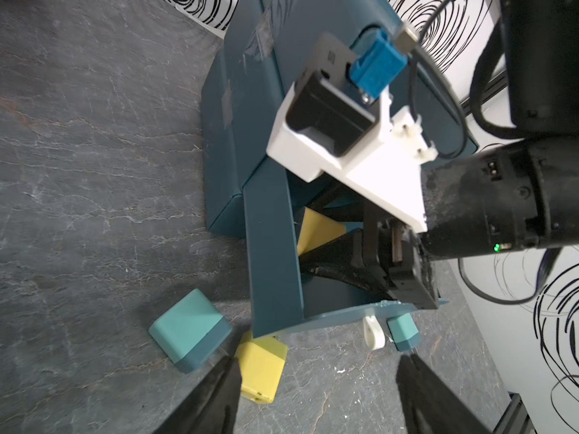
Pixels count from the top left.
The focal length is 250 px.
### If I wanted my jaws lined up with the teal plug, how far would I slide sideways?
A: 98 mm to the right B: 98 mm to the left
B

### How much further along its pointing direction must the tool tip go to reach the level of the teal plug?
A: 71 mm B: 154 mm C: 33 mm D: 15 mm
A

